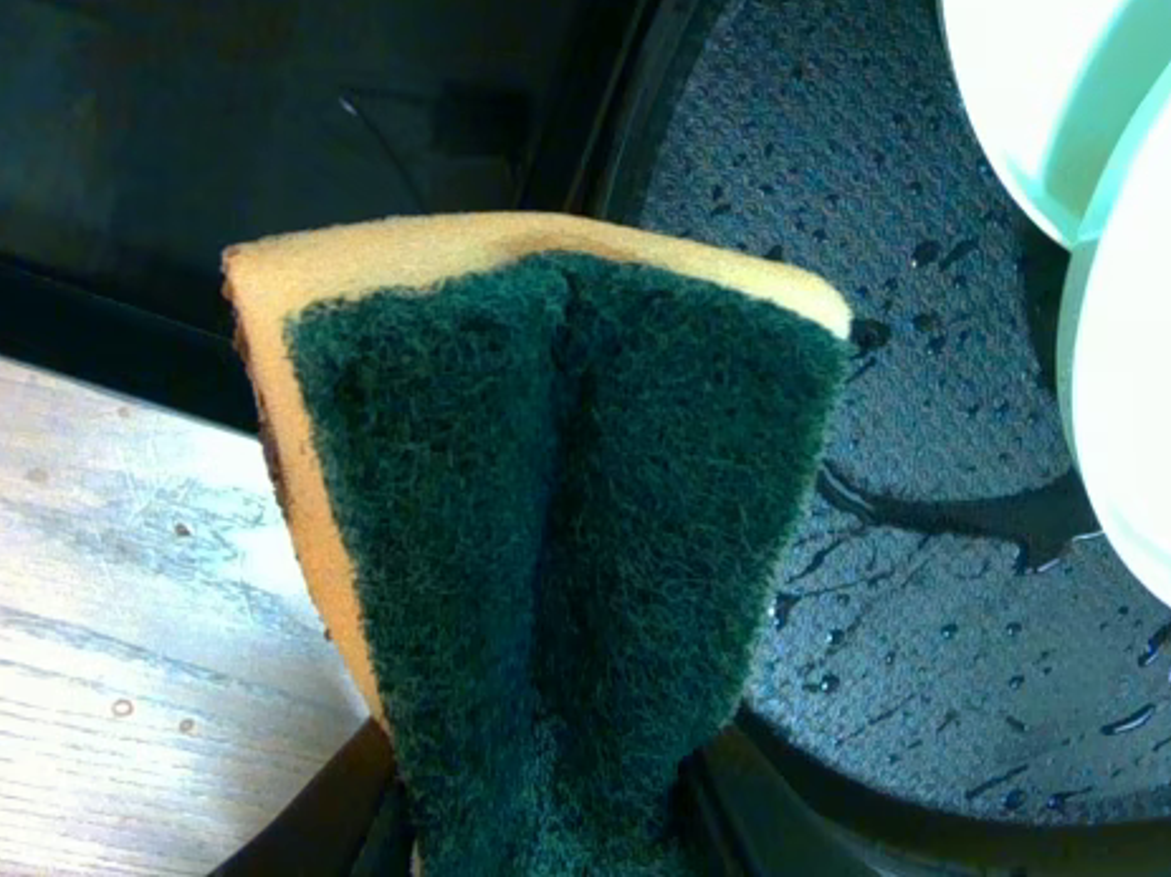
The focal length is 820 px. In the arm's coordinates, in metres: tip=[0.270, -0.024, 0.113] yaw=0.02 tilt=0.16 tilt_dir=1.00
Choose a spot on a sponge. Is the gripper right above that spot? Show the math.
Sponge: pixel (431, 317)
Spot straight below the gripper: (539, 714)
Gap right in the picture ≈ -0.009 m
Gap up in the picture ≈ 0.051 m
Picture right, in the arm's axes = (cos(yaw), sin(yaw)) = (cos(0.02), sin(0.02)) = (1.000, 0.020)
Picture up, in the arm's axes = (-sin(yaw), cos(yaw)) = (-0.020, 1.000)
Move = gap right × picture right + gap up × picture up = -0.009 × (1.000, 0.020) + 0.051 × (-0.020, 1.000) = (-0.010, 0.051) m
New position = tip + move = (0.270, -0.024) + (-0.010, 0.051) = (0.260, 0.027) m
Distance to move = √((-0.010)² + 0.051²) = 0.052 m
Lined up (within 0.02 m)? 0.052 ≥ 0.02, so no
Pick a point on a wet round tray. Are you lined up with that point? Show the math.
Wet round tray: pixel (987, 686)
Spot straight below the gripper: (539, 714)
Gap right in the picture ≈ 0.150 m
Gap up in the picture ≈ -0.094 m, after correcting for the viewing angle (in raw pixels, the point is above the landing spot)
Picture right, in the arm's axes = (cos(yaw), sin(yaw)) = (cos(0.02), sin(0.02)) = (1.000, 0.020)
Picture up, in the arm's axes = (-sin(yaw), cos(yaw)) = (-0.020, 1.000)
Move = gap right × picture right + gap up × picture up = 0.150 × (1.000, 0.020) + (-0.094) × (-0.020, 1.000) = (0.152, -0.091) m
New position = tip + move = (0.270, -0.024) + (0.152, -0.091) = (0.422, -0.115) m
Distance to move = √(0.152² + (-0.091)²) = 0.177 m
Lined up (within 0.02 m)? 0.177 ≥ 0.02, so no
